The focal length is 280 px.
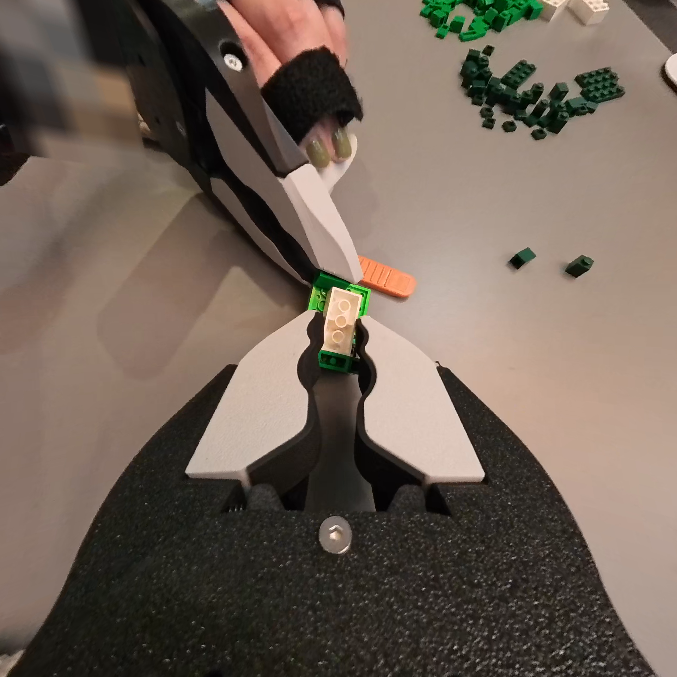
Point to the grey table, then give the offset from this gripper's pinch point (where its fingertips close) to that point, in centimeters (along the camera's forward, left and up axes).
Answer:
(476, 366), offset (1.7, -7.8, -2.5)

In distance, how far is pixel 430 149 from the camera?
0.212 metres

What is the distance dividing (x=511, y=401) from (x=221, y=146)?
0.188 metres

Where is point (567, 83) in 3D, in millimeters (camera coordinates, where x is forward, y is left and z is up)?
(240, -193, 215)

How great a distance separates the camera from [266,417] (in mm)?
76

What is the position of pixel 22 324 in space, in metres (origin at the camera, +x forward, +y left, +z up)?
(0.161, 0.179, 0.008)

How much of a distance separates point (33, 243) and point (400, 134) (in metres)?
0.259

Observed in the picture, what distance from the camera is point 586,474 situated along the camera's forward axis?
0.143 meters

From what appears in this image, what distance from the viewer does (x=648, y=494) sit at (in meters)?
0.141

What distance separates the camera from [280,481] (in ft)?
0.226

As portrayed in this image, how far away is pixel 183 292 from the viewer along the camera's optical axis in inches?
6.68

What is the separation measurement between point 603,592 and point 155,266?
8.64 inches

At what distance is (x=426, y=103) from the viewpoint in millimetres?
228

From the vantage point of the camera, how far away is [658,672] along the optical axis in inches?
4.67

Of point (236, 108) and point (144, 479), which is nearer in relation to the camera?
point (144, 479)

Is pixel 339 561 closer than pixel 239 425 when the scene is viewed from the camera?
Yes

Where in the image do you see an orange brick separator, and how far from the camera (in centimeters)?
(388,280), 17.0 centimeters

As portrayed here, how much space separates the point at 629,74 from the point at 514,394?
1.035 ft

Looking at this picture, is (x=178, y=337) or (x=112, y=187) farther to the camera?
(x=112, y=187)
